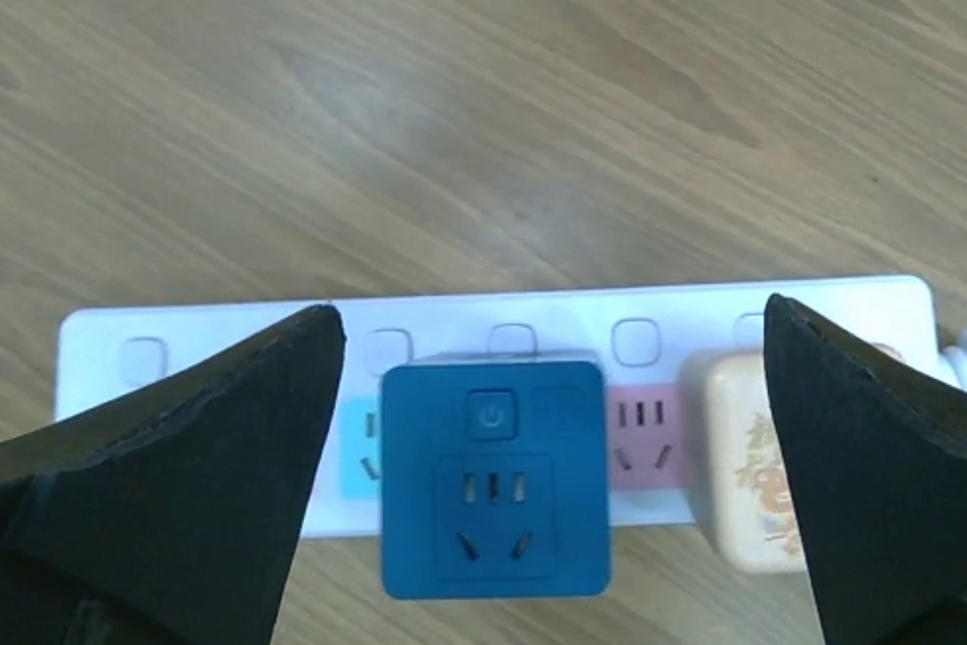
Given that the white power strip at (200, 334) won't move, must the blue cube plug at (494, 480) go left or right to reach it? left
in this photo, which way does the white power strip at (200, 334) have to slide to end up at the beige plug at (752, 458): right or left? right
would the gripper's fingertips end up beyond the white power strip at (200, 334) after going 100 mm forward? yes
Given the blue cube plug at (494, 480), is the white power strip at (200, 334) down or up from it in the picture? up
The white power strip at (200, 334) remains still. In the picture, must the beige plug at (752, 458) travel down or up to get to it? up
